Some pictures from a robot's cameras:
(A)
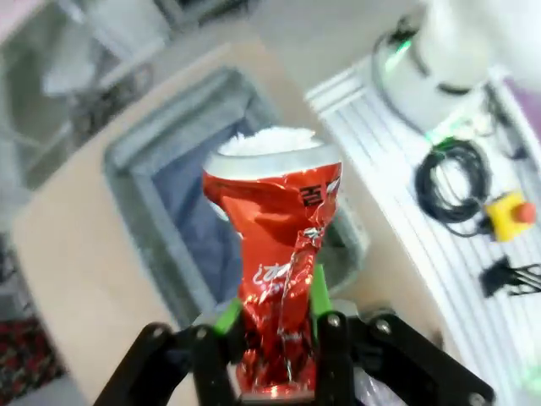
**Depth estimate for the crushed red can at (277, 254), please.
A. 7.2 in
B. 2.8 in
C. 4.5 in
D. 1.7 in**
C

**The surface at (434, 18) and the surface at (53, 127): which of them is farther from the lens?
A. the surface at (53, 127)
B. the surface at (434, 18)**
A

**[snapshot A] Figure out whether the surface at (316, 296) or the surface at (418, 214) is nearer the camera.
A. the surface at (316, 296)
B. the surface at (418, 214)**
A

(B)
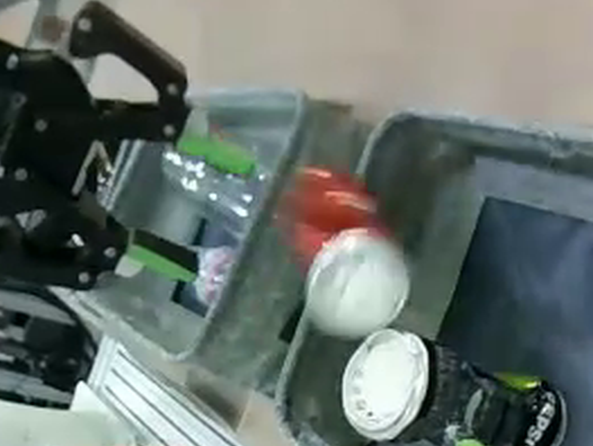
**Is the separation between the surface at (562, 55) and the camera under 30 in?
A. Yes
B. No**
A

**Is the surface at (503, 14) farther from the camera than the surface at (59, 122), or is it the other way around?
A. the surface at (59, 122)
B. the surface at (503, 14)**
B

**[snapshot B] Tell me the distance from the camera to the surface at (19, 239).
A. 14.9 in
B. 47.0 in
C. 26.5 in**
A

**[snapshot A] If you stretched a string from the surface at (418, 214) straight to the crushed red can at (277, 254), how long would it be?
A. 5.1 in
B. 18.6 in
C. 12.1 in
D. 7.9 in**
B

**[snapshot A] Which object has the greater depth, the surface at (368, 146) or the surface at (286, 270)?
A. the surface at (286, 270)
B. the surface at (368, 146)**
B

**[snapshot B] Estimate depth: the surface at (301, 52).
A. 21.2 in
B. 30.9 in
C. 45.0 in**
B

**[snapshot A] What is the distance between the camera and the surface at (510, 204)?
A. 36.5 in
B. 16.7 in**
B

